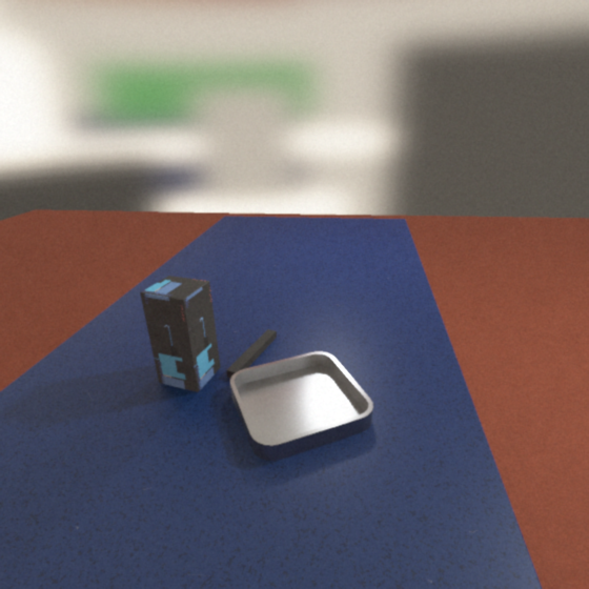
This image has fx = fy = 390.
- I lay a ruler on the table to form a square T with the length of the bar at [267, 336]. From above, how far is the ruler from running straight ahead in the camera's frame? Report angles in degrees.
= 65
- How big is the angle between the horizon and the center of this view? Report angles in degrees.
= 25
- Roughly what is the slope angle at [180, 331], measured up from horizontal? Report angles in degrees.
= 90
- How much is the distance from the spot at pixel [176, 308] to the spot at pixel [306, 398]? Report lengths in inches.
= 9
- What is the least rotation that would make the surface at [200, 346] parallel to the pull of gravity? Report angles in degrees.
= 0
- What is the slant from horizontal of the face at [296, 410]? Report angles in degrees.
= 0
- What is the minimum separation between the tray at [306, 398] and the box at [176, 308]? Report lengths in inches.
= 2
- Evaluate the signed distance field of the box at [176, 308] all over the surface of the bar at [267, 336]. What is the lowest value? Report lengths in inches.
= 1
